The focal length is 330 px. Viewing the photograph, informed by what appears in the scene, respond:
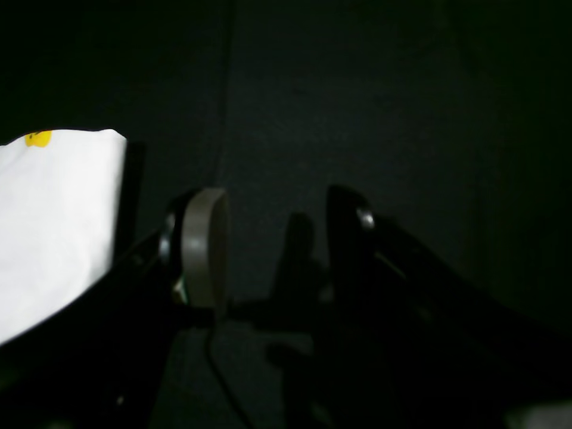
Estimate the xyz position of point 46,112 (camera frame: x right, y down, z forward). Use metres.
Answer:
(-0.242, -0.103, 0.319)

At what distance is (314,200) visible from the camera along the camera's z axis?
0.28 metres

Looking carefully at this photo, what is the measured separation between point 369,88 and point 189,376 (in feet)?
0.98

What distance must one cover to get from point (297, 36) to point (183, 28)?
0.12 metres

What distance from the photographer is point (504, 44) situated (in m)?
0.33

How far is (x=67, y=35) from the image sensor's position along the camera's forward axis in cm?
34.8

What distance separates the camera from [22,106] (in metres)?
0.32

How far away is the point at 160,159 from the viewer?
0.979 feet

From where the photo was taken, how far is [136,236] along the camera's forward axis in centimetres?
27.6

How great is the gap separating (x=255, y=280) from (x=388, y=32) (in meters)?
0.29

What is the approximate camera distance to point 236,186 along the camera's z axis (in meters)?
0.29

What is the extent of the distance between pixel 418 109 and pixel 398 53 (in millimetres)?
69

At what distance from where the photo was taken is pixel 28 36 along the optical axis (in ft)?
1.15

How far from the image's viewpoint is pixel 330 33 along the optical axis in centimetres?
34.3

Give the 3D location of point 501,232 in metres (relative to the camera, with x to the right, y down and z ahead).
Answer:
(0.176, 0.015, 0.273)

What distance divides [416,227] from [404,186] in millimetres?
37

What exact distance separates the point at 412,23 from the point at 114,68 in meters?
0.32

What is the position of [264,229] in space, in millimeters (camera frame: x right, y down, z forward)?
(-19, 13, 277)
